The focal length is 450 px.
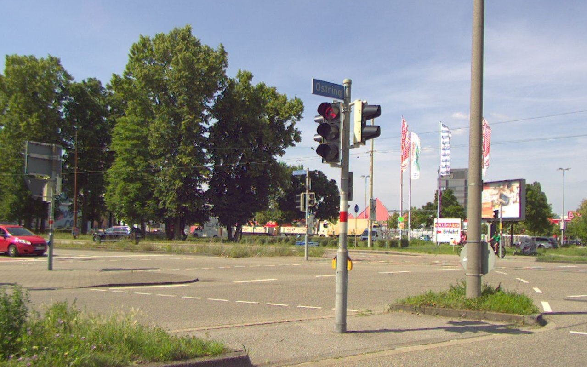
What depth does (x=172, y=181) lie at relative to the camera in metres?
46.1

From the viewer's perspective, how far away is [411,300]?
7.99m

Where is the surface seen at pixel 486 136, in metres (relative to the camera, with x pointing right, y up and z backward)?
(16.56, 3.85, -41.27)

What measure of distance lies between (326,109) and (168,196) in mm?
40371

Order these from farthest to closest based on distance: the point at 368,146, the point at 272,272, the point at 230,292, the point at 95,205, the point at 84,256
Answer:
the point at 95,205
the point at 368,146
the point at 84,256
the point at 272,272
the point at 230,292

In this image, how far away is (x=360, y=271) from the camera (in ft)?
49.9

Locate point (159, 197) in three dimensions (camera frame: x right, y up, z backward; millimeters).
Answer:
(-14256, -1390, -47064)

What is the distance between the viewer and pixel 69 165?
54191mm

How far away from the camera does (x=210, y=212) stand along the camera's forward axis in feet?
176

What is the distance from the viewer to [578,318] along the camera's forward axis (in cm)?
772

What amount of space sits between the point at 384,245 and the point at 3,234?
24.6 meters

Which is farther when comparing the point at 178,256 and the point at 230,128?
the point at 230,128

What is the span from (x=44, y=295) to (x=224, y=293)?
3795 mm

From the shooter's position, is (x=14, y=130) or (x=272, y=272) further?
(x=14, y=130)

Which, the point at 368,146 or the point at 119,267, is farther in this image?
the point at 368,146

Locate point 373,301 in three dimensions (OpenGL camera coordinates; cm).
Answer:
(154, -222, -884)

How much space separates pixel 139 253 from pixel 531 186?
44800 millimetres

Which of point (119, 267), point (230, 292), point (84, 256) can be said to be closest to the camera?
point (230, 292)

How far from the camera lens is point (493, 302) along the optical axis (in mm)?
7716

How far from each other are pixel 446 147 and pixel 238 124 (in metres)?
21.5

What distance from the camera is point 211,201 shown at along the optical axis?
49116mm

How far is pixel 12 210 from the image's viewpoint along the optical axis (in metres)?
55.0

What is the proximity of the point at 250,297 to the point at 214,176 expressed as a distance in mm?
44038
